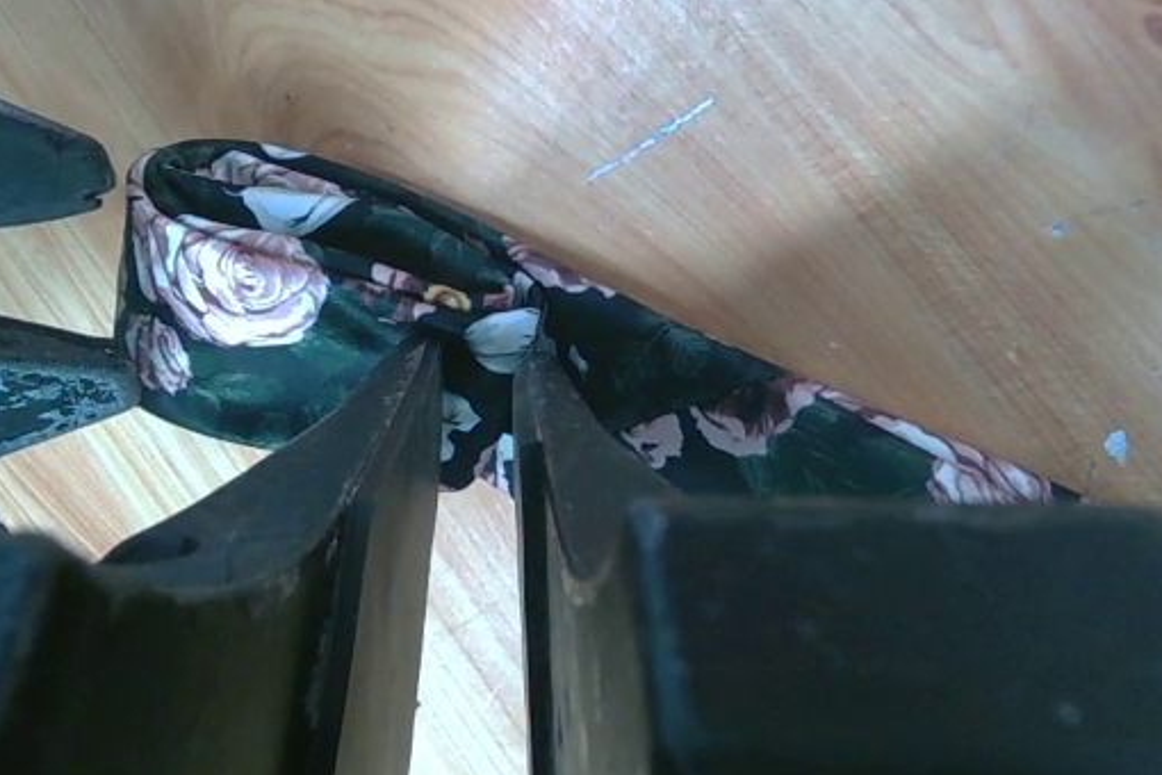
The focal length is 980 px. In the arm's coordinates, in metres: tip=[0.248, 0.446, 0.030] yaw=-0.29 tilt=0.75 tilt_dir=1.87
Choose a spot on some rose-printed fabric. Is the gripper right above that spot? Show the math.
Rose-printed fabric: pixel (292, 260)
Spot straight below the gripper: (475, 363)
Gap right in the picture ≈ -0.022 m
Gap up in the picture ≈ 0.017 m
Picture right, in the arm's axes = (cos(yaw), sin(yaw)) = (cos(-0.29), sin(-0.29)) = (0.958, -0.286)
Picture up, in the arm's axes = (-sin(yaw), cos(yaw)) = (0.286, 0.958)
Move = gap right × picture right + gap up × picture up = -0.022 × (0.958, -0.286) + 0.017 × (0.286, 0.958) = (-0.016, 0.023) m
Target = tip + move = (0.248, 0.446) + (-0.016, 0.023) = (0.232, 0.469) m
Length of the move = √((-0.016)² + 0.023²) = 0.028 m
Lined up (within 0.02 m)? 0.028 ≥ 0.02, so no
